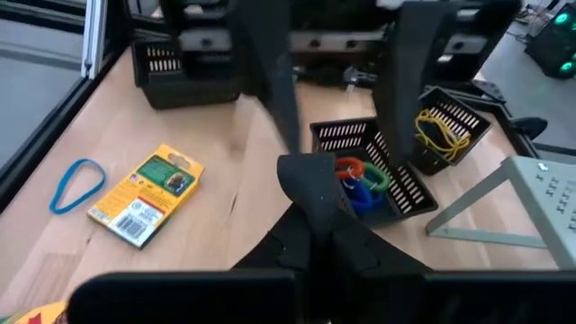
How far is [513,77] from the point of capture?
8.222 ft

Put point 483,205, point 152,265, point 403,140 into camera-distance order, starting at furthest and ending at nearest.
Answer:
point 483,205 > point 152,265 > point 403,140

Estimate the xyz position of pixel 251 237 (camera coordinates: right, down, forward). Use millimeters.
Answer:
(-39, 87, 332)

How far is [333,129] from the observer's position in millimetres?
406

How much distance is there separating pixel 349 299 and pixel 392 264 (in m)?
0.014

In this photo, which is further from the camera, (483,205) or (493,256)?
(483,205)

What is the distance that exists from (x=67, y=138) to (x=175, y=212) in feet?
0.590

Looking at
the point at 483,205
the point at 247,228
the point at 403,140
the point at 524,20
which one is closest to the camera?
the point at 403,140

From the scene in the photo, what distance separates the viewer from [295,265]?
0.060 meters

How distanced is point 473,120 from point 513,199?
0.138 metres

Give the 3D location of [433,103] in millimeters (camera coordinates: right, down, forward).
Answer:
(262, -102, 518)

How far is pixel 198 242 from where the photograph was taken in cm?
31.7

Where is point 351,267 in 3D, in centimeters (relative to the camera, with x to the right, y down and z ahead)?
(1.4, 2.3, 6.3)

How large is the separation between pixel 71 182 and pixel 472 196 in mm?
443

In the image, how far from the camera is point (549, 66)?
8.741 ft

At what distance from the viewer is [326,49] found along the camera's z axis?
165mm

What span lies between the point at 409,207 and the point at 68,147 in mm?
435

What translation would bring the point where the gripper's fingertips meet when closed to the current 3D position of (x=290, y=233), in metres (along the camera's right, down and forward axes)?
(-0.009, 0.000, -0.034)

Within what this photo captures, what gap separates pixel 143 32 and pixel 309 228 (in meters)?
0.562

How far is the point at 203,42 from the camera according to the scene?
0.531ft

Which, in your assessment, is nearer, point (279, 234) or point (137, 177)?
point (279, 234)

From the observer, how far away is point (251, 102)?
0.474 metres

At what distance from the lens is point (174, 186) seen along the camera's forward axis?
0.341 meters

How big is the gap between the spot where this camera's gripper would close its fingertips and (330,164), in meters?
0.020

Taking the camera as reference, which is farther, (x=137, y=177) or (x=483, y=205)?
(x=483, y=205)

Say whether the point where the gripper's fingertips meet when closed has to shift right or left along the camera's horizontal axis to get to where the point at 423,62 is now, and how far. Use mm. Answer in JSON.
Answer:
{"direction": "right", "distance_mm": 53}

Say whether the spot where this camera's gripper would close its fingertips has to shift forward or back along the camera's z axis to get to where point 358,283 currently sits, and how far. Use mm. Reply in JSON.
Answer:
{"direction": "back", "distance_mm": 50}
